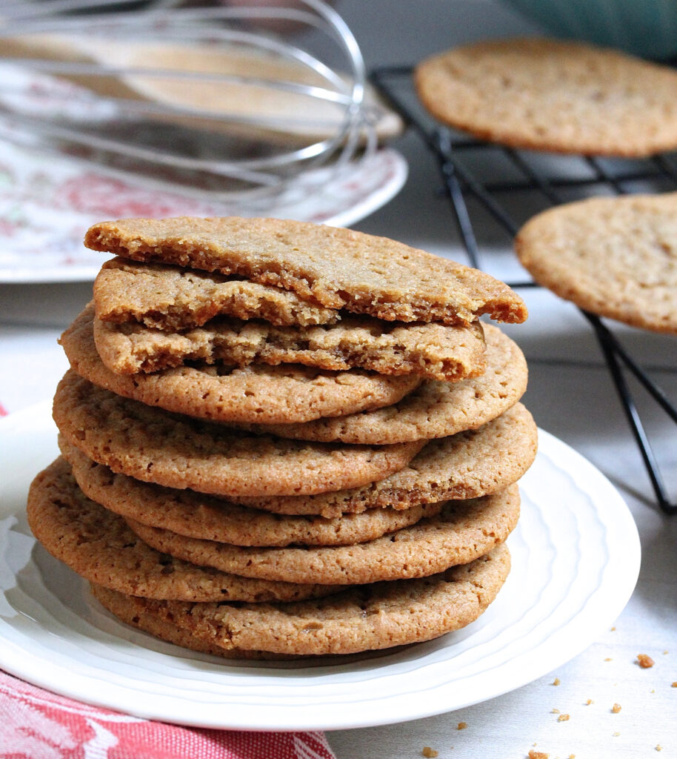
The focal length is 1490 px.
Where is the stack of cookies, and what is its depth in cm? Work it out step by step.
Position in the image: (286, 438)
Opposite edges: (55, 411), (528, 465)
Apparent span = √((528 - 55)² + (465 - 411)²) = 476 px
Physical span ≈ 8.8 cm
Depth = focal length × physical span / apparent span = 1490 × 8.8 / 476 = 27.5 cm
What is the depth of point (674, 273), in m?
0.383
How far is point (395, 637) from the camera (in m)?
0.269
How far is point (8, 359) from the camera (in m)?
0.403
